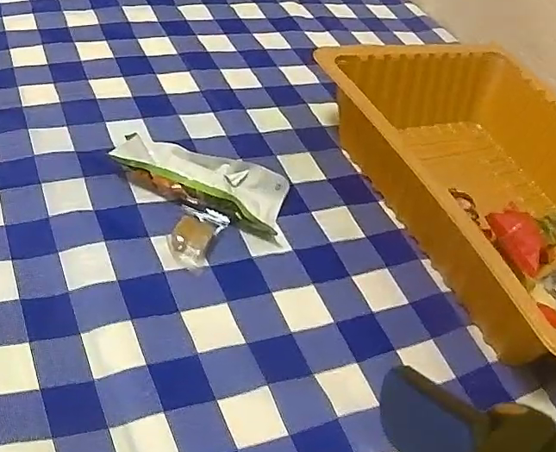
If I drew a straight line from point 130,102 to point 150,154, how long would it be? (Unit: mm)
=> 87
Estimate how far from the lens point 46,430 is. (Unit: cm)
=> 27.1
